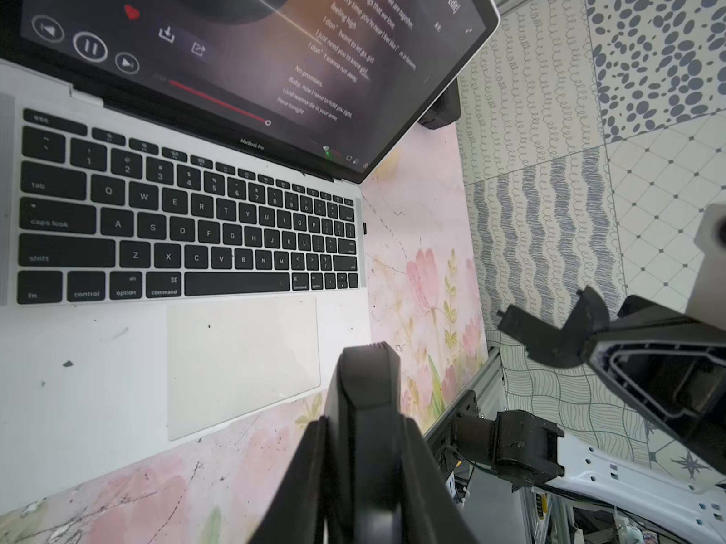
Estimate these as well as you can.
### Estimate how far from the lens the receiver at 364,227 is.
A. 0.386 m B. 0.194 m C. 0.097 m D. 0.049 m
A

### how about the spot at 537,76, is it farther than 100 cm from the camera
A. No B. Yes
A

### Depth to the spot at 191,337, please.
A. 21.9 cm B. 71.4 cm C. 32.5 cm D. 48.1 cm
A

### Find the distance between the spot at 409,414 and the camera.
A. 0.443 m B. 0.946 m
A

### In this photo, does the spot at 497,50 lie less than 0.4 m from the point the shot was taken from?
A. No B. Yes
A

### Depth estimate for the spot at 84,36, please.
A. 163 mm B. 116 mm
A

